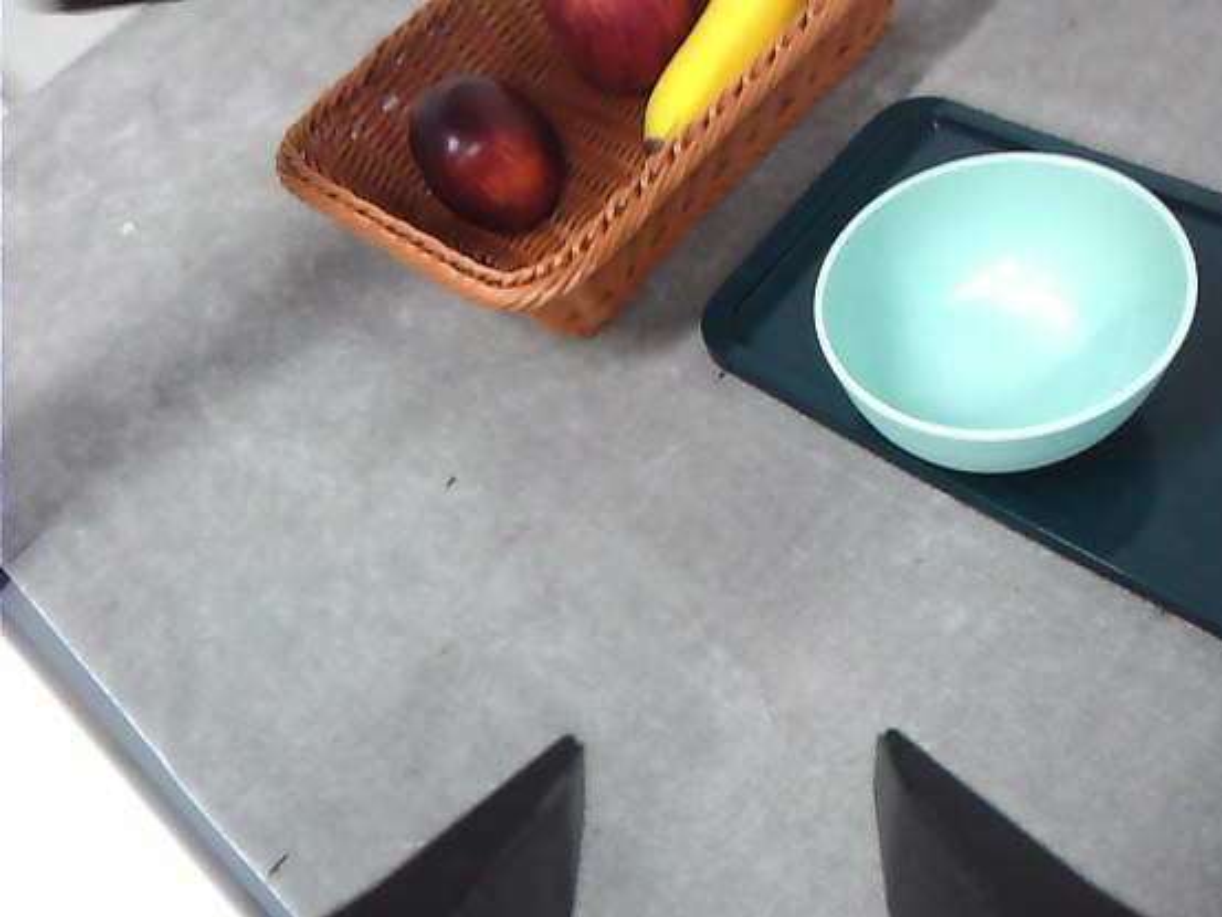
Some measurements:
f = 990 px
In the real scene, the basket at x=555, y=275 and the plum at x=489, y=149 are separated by 9.7cm, point to point.
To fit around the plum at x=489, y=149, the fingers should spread 6.0cm.
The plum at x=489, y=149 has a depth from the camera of 42.9cm.
